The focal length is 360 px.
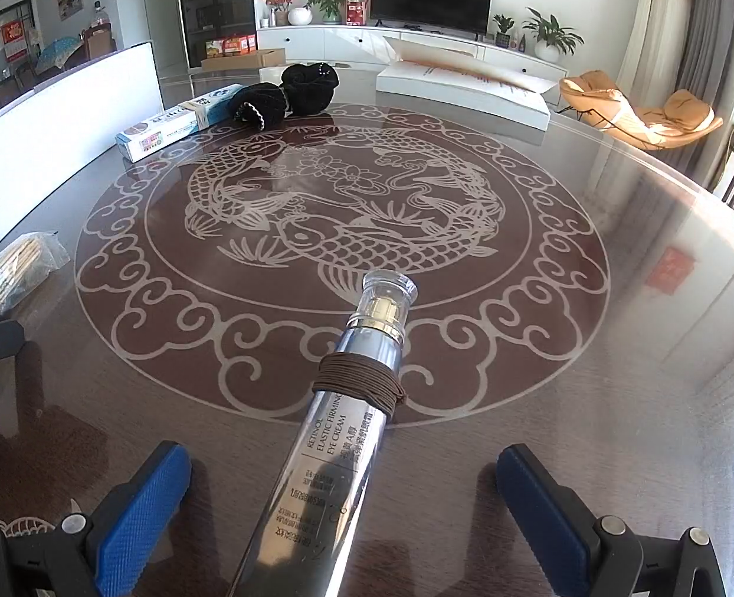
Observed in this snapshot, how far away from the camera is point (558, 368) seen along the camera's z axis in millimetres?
138

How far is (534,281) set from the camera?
0.568 feet

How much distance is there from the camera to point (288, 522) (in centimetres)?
7.7

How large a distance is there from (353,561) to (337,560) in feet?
0.057

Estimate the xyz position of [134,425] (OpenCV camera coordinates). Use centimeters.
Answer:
(-8.6, 4.5, 10.8)

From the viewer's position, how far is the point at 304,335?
14.2 centimetres

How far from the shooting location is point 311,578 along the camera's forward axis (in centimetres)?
6.7

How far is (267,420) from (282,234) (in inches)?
4.07

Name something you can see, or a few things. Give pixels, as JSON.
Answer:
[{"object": "clear cap", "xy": [384, 304]}]

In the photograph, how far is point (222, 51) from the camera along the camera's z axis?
250.7cm

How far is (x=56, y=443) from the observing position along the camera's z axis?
0.097 meters

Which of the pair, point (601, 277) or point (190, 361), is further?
point (601, 277)

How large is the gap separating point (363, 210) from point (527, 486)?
0.163 m

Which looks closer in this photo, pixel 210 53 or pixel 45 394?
pixel 45 394

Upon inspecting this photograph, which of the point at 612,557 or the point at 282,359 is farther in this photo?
the point at 282,359

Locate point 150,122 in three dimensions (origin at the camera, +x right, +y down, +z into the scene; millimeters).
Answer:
(-196, -172, 267)

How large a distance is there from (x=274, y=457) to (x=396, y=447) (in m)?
0.041

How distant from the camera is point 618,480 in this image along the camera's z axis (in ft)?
0.339
